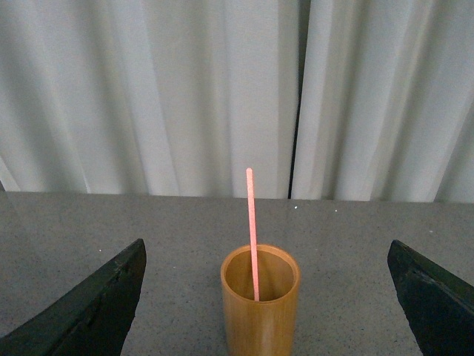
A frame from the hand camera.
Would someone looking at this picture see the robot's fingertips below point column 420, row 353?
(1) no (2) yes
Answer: 1
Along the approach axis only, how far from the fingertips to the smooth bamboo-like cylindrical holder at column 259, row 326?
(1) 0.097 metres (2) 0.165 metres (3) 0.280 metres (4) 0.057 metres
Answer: 1
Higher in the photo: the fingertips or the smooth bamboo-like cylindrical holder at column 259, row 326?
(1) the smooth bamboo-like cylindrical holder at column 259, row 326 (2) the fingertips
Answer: 2
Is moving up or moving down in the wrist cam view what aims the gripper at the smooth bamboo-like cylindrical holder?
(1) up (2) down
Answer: 2
